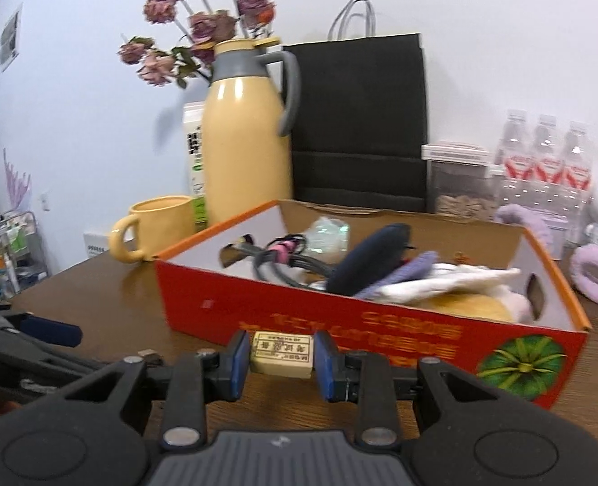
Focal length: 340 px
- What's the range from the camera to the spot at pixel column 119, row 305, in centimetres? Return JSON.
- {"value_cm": 33.4}
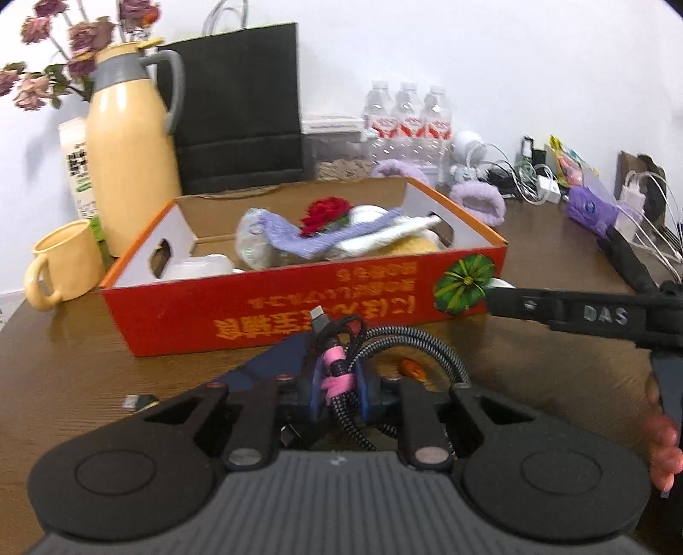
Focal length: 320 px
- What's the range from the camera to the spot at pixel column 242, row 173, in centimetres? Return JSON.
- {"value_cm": 51.2}
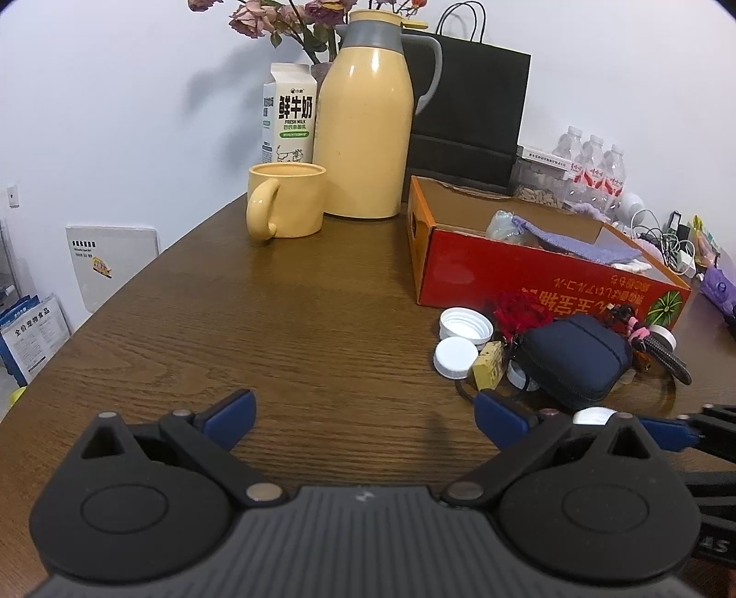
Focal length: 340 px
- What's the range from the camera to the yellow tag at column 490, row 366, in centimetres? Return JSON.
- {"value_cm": 20.8}
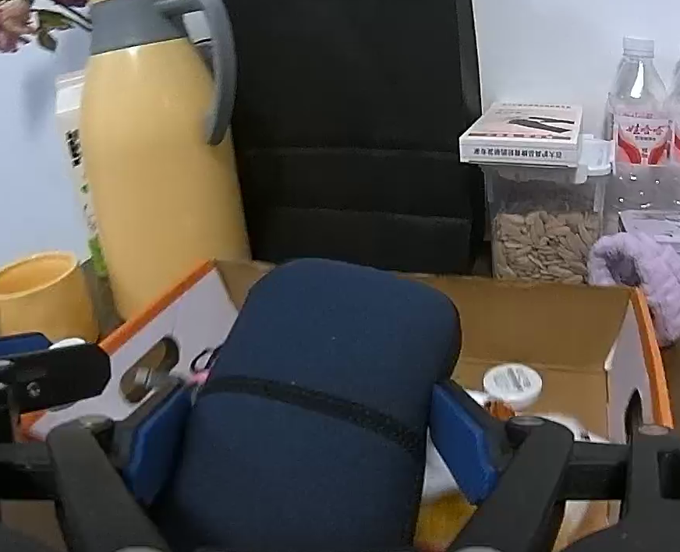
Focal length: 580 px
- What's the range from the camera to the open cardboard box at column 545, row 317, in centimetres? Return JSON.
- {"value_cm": 38.9}
